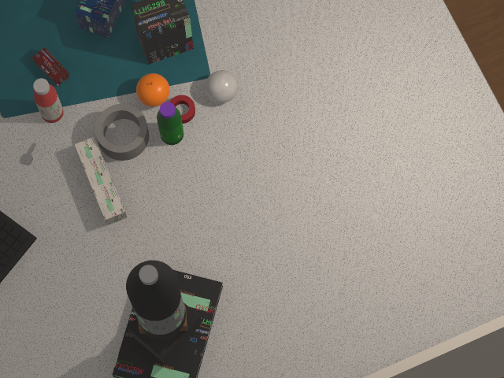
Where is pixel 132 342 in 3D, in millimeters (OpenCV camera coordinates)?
(-229, 295, 2508)

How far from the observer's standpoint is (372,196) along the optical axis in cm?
262.4

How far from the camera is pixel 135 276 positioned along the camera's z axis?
2166mm

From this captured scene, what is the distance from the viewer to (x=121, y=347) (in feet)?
8.219

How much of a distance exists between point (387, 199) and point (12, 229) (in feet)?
2.456

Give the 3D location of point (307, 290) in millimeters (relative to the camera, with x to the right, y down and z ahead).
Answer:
(109, 198, 2565)

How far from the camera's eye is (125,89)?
2.699m

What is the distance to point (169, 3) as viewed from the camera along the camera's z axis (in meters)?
2.588

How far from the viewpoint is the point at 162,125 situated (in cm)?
256.7

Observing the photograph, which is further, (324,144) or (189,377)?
(324,144)

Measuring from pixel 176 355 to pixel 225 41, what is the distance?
2.211 feet

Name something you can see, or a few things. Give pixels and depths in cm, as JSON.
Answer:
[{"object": "bottle", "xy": [156, 298], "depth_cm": 216.5}]

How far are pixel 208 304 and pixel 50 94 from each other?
0.516 meters

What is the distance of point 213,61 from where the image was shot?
2.718 metres

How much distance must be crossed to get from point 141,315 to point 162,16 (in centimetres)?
65.0

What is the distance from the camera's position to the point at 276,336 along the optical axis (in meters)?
2.537
